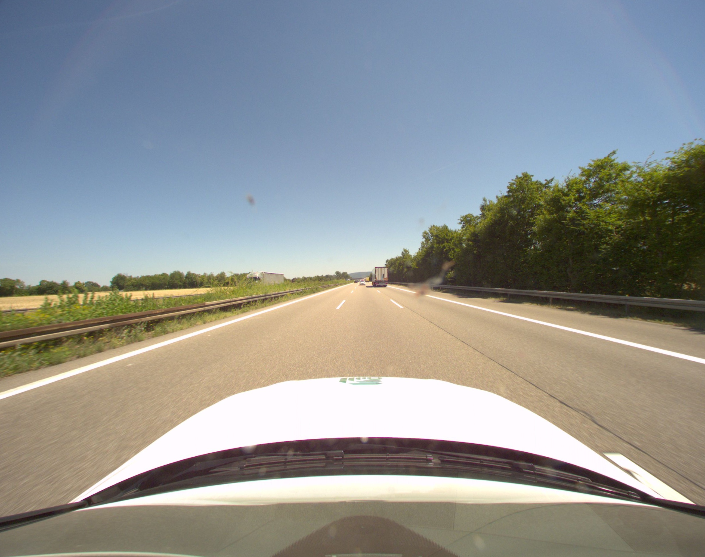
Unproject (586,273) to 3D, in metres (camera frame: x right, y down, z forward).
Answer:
(12.39, -0.19, 14.30)

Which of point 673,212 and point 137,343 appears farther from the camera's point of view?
point 673,212

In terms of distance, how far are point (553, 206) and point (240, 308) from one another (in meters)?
19.4

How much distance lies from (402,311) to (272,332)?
650cm

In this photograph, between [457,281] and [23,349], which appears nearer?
[23,349]

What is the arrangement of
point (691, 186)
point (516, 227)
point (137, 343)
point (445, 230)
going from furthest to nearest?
point (445, 230) > point (516, 227) > point (691, 186) > point (137, 343)

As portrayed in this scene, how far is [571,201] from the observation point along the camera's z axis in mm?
14975

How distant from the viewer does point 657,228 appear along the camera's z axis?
10.9m

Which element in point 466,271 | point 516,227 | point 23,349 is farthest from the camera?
point 466,271

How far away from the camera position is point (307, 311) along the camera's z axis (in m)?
13.1

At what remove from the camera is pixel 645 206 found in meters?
11.1

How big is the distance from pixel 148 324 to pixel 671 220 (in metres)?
20.3

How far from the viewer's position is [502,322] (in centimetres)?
881

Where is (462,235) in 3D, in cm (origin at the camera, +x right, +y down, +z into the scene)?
(1362, -530, 3428)

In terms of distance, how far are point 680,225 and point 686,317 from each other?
12.7 feet

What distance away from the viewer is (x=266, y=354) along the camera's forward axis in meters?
5.48

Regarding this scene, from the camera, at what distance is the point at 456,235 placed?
34.3 metres

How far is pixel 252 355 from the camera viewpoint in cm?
536

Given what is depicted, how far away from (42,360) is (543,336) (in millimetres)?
10759

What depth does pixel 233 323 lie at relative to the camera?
965 cm

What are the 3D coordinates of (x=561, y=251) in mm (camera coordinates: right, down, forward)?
(12856, -1561, 16642)

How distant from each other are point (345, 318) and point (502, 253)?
1931cm

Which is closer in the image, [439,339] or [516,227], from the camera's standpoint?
[439,339]
